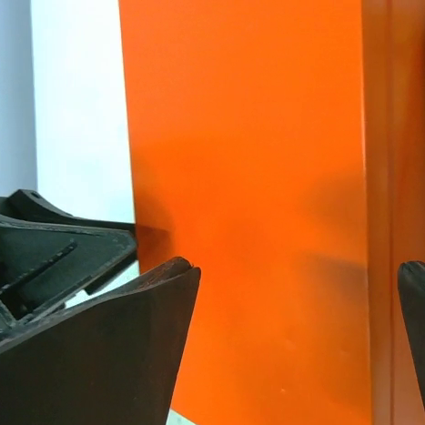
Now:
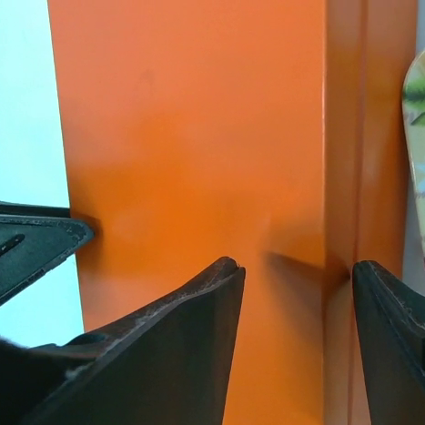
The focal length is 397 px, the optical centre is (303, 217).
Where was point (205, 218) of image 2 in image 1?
[261, 147]
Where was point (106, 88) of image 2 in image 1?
[172, 56]
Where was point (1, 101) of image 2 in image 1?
[59, 114]
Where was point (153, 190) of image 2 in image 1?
[213, 135]
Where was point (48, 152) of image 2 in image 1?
[102, 152]
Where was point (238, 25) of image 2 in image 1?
out of view
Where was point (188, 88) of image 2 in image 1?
[247, 37]
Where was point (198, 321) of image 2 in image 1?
on the gripper
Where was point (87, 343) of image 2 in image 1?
on the gripper
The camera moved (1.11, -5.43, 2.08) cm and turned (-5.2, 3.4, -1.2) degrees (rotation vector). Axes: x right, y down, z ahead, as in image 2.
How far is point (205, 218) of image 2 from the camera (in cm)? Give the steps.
In image 1: (261, 147)
Lens distortion: small
Without the rotation = (261, 147) rotated by (5.2, -3.4, 1.2) degrees = (238, 107)
Shift in y = 107 − 218 = -111 px
Pixels from centre = 107 − 217 = -110 px
Depth = (focal length × move down − pixels from centre × move ahead) / shift = (397 × (-5.43) − (-110) × 2.08) / (-111) = (-2155.71 − (-228.8)) / (-111) = -1926.91 / (-111) = 17.4 cm
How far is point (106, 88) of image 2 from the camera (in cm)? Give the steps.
In image 1: (172, 56)
Lens distortion: small
Without the rotation = (172, 56) rotated by (5.2, -3.4, 1.2) degrees = (143, 5)
Shift in y = 5 − 88 = -83 px
Pixels from centre = 5 − 217 = -212 px
Depth = (focal length × move down − pixels from centre × move ahead) / shift = (397 × (-5.43) − (-212) × 2.08) / (-83) = (-2155.71 − (-440.96)) / (-83) = -1714.75 / (-83) = 20.7 cm
